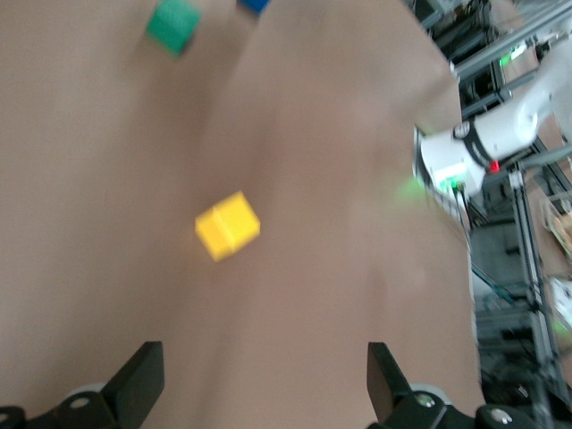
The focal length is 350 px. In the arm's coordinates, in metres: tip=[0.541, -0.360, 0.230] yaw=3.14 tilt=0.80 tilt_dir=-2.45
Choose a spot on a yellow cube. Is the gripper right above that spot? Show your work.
Yellow cube: pixel (228, 226)
Going straight down, the gripper lands at: (128, 357)
Gap right in the picture ≈ 0.076 m
Gap up in the picture ≈ 0.139 m
Picture right, in the arm's axes = (cos(yaw), sin(yaw)) = (cos(3.14), sin(3.14)) = (-1.000, 0.002)
Picture up, in the arm's axes = (-sin(yaw), cos(yaw)) = (-0.002, -1.000)
Move = gap right × picture right + gap up × picture up = 0.076 × (-1.000, 0.002) + 0.139 × (-0.002, -1.000) = (-0.076, -0.139) m
Goal = tip + move = (0.541, -0.360) + (-0.076, -0.139) = (0.465, -0.499) m
Length of the move = √((-0.076)² + (-0.139)²) = 0.158 m
Lined up (within 0.02 m)? 0.158 ≥ 0.02, so no
